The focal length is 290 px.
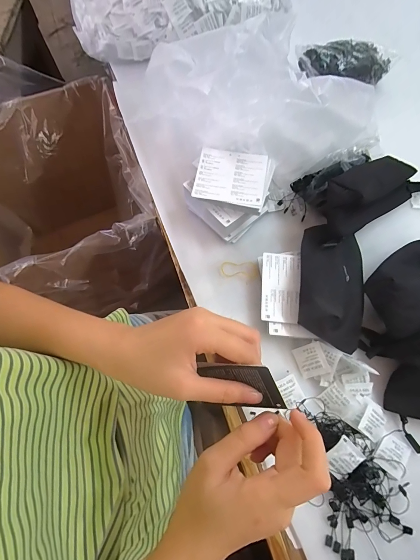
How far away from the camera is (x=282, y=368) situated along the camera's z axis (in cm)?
39.0

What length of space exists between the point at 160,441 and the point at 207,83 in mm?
494

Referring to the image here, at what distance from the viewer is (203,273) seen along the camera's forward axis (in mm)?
445

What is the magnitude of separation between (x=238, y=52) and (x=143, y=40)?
29.0 centimetres

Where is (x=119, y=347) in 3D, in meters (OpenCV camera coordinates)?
(-0.074, 0.055, 0.236)

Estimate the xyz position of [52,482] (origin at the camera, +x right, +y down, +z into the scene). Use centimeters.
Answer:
(-13.3, 17.1, 24.4)

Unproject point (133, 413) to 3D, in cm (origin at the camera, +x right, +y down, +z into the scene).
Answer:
(-8.4, 14.8, 32.1)

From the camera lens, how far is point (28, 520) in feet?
0.690

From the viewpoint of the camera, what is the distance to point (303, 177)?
46.7 cm

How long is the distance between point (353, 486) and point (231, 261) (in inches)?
12.60

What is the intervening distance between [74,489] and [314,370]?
0.295 metres

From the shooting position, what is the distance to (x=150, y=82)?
0.465 meters

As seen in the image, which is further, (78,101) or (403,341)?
(78,101)

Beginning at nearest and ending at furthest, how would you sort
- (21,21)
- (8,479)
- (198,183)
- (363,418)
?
(8,479) → (363,418) → (198,183) → (21,21)

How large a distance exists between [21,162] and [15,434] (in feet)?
2.720

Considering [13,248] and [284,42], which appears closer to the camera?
[284,42]

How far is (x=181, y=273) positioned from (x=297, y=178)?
0.779 ft

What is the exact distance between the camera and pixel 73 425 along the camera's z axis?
273mm

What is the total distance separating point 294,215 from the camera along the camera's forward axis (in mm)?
473

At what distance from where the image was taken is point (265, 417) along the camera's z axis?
0.220m

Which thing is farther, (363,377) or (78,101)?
(78,101)

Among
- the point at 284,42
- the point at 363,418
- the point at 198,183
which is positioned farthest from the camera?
the point at 284,42

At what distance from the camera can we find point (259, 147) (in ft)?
1.460
